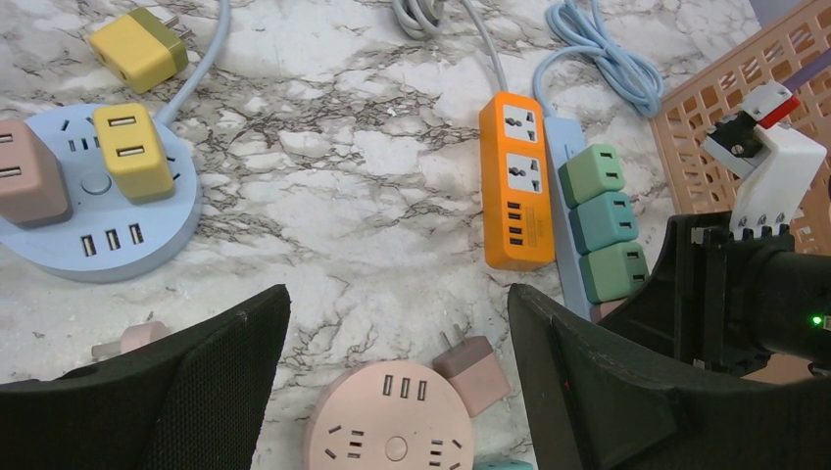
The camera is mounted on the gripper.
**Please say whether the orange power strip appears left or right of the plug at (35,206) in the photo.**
right

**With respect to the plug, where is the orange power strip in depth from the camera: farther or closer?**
farther

